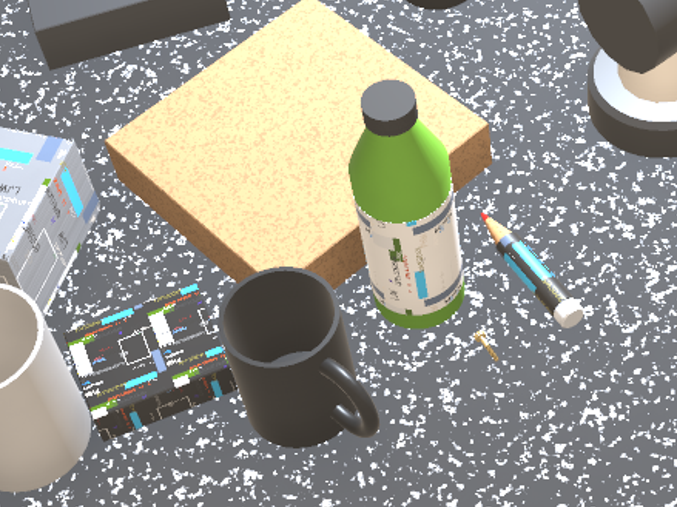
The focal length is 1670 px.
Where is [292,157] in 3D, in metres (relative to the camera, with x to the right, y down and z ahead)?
(-0.029, -0.061, 1.066)

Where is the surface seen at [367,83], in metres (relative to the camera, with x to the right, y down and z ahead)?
(0.019, -0.111, 1.096)

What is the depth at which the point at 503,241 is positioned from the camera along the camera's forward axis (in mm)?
1034

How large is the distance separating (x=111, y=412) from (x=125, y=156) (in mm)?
186

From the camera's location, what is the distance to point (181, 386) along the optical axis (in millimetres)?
989

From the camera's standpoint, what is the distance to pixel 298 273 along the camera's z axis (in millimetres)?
953

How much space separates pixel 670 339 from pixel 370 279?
0.606 ft

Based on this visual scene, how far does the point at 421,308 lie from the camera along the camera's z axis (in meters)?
1.005

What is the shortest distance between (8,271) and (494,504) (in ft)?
1.068

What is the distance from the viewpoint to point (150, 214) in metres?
1.107

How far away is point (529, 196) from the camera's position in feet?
3.522

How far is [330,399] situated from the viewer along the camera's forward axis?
0.956 meters

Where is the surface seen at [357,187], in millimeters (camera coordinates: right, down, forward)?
(10, -37, 935)

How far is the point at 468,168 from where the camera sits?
3.531 feet

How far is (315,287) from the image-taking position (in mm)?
956
